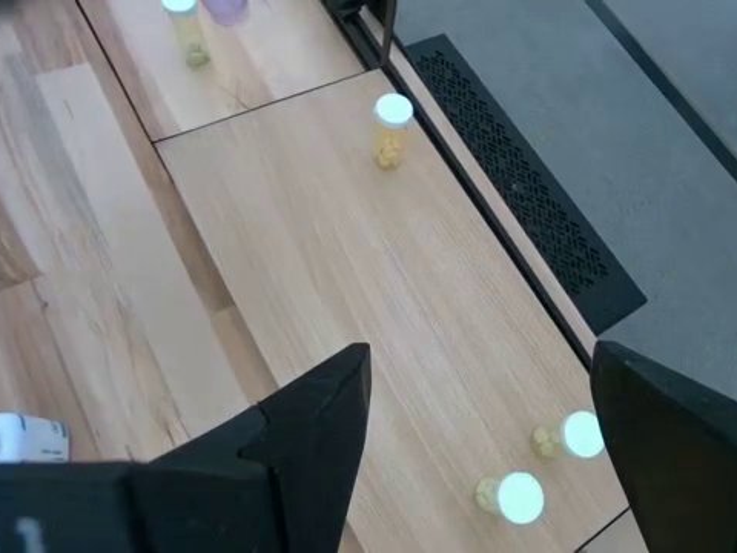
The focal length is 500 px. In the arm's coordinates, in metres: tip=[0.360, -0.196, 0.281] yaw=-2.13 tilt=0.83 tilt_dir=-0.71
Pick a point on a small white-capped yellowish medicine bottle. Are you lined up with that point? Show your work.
Small white-capped yellowish medicine bottle: pixel (392, 109)
Going straight down, the gripper lands at: (393, 472)
Gap right in the image ~ -0.018 m
Gap up in the image ~ 0.234 m
Image right, in the arm's axes = (cos(yaw), sin(yaw)) = (cos(-2.13), sin(-2.13)) = (-0.531, -0.848)
Image up, in the arm's axes = (-sin(yaw), cos(yaw)) = (0.848, -0.531)
Move = gap right * image right + gap up * image up = -0.018 * (-0.531, -0.848) + 0.234 * (0.848, -0.531) = (0.208, -0.109) m
Target = tip + move = (0.360, -0.196) + (0.208, -0.109) = (0.568, -0.305) m
Distance to move = sqrt(0.208**2 + (-0.109)**2) = 0.235 m
Lined up (within 0.02 m)? 0.235 >= 0.02, so no
